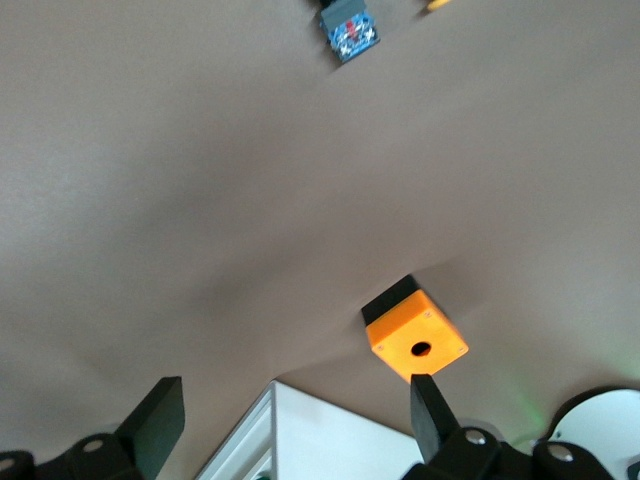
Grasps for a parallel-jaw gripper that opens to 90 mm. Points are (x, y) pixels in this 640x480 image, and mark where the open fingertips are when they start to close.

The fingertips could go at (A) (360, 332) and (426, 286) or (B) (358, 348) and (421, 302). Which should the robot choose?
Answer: A

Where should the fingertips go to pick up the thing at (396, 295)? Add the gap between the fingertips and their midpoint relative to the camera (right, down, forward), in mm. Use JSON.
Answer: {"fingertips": [[365, 338], [436, 294]], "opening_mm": 88, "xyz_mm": [81, 79, 406]}

